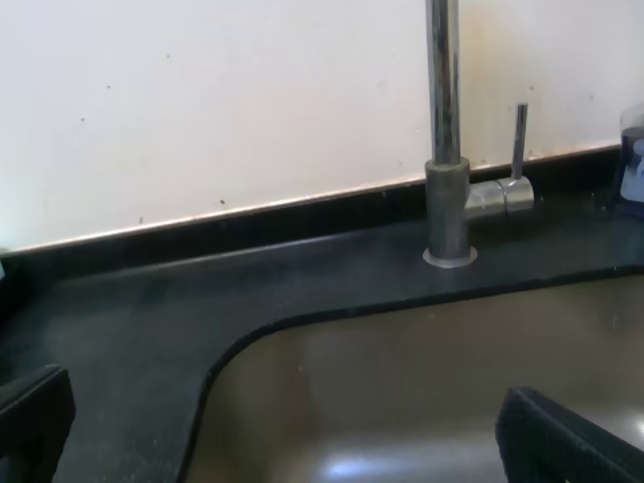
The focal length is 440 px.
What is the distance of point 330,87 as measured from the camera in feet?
1.502

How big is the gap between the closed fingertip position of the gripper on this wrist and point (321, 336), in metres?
0.295

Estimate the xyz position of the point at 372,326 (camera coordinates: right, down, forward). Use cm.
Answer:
(4.3, 7.4, 38.7)

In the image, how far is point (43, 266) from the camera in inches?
20.22

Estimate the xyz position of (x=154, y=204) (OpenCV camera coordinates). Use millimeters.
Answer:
(-196, -43, 502)

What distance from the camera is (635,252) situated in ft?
1.293

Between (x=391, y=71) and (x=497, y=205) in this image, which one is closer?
(x=497, y=205)

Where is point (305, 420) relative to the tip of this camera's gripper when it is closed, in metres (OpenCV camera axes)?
(-0.008, 0.131, 0.310)

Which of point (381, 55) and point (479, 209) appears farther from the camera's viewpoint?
point (381, 55)

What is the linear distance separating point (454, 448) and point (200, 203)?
0.367 m

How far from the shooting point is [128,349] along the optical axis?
1.233 feet

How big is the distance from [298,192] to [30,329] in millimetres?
321

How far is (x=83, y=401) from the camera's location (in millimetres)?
324

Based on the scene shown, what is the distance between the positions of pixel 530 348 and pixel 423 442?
0.133 metres

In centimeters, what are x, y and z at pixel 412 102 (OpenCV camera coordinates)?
(9.3, -14.5, 46.8)

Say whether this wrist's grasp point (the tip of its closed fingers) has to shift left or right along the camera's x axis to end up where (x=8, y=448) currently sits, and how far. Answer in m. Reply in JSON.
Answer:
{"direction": "left", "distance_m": 0.046}

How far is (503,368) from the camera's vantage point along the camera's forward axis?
0.409 metres

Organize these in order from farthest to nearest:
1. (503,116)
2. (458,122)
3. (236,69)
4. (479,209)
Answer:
(503,116)
(236,69)
(479,209)
(458,122)

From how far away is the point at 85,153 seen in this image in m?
0.473

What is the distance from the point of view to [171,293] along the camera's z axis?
17.77 inches

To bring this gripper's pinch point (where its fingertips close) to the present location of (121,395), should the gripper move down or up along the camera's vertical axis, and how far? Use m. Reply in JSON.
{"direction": "down", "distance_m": 0.084}

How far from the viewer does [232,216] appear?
1.638 ft

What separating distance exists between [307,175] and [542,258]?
0.246 metres

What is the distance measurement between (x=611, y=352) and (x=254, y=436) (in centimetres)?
32.4

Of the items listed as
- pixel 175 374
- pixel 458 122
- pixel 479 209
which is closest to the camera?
pixel 175 374

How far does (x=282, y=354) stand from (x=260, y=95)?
26.4cm

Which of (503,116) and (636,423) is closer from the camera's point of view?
(636,423)
